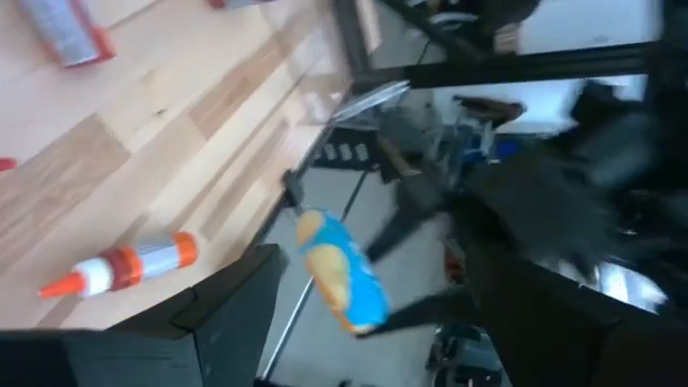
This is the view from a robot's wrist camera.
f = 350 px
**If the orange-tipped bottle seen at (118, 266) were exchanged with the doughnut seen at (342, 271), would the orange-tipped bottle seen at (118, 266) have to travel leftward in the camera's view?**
No

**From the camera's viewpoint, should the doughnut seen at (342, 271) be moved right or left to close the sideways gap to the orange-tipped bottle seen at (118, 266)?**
Left

